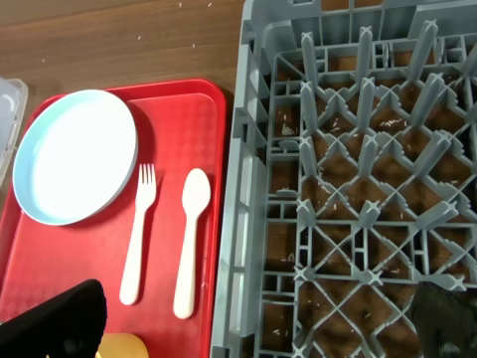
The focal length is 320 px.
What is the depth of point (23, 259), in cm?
40.3
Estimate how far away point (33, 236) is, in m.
0.409
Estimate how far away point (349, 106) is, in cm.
35.0
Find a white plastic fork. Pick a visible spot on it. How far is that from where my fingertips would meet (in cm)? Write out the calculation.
Where the fingertips would meet: at (258, 296), depth ≈ 9.5 cm
White plastic fork: at (146, 190), depth ≈ 38.2 cm
Ahead = object depth − fingertip depth = 38.2 − 9.5 = 28.7 cm
Right of the fingertips ≈ -13.4 cm
Down from the fingertips ≈ -2.0 cm
Total distance = √(ahead² + right² + down²) = √(28.7² + (-13.4)² + (-2.0)²) = 31.7 cm
